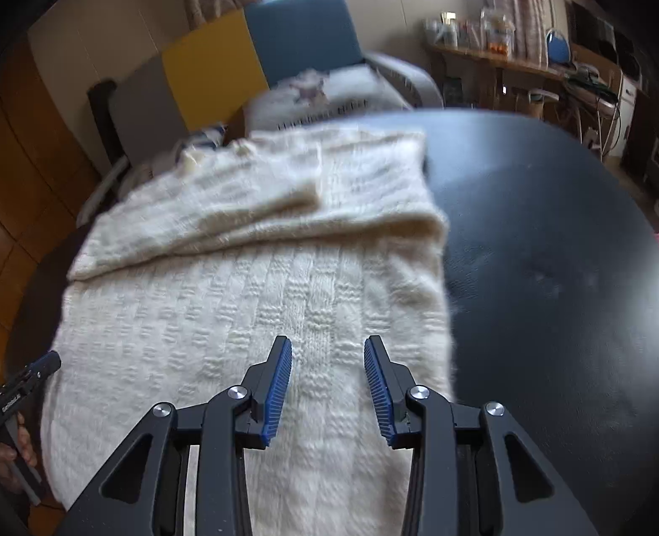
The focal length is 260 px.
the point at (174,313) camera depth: 6.8 inches
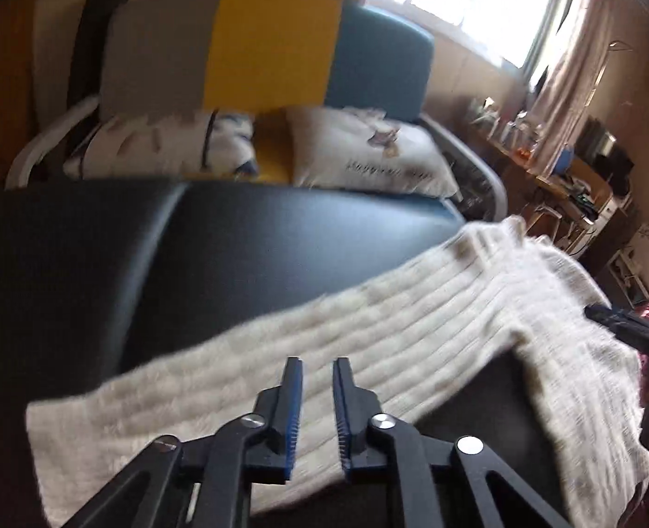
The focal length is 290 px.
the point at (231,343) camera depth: 6.8 inches
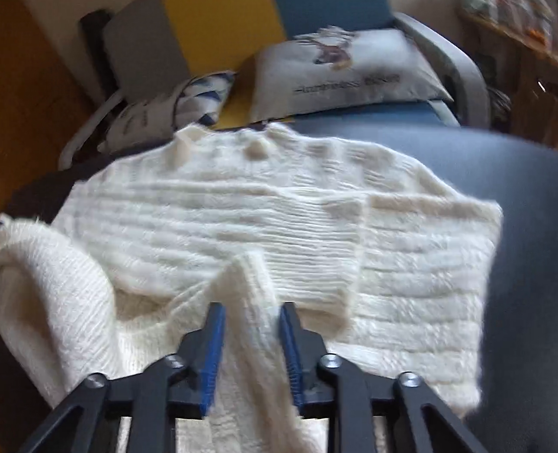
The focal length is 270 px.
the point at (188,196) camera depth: 8.7 inches
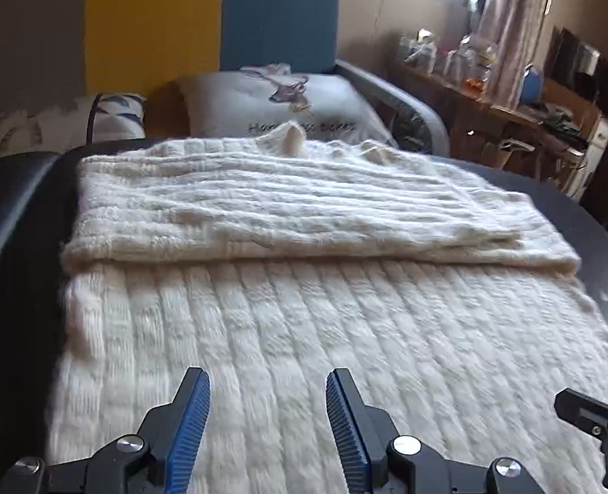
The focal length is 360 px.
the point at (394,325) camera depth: 8.0 inches
